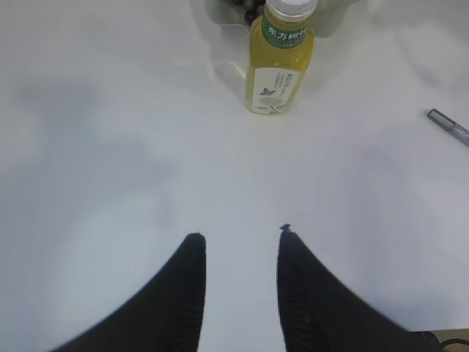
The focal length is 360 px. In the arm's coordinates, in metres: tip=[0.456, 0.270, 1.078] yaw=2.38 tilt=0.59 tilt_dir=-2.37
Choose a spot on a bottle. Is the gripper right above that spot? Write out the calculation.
Bottle: at (282, 37)
Going straight down, the gripper lands at: (230, 249)
Offset right in the picture ≈ 0.040 m
Offset up in the picture ≈ 0.178 m
Picture right, in the arm's axes = (cos(yaw), sin(yaw)) = (cos(2.38), sin(2.38)) = (-0.724, 0.690)
Picture up, in the arm's axes = (-sin(yaw), cos(yaw)) = (-0.690, -0.724)
Move = offset right × picture right + offset up × picture up = 0.040 × (-0.724, 0.690) + 0.178 × (-0.690, -0.724) = (-0.152, -0.101) m
Goal = tip + move = (0.456, 0.270) + (-0.152, -0.101) = (0.304, 0.169) m
Length of the move = √((-0.152)² + (-0.101)²) = 0.182 m
Lined up (within 0.02 m)? 0.182 ≥ 0.02, so no
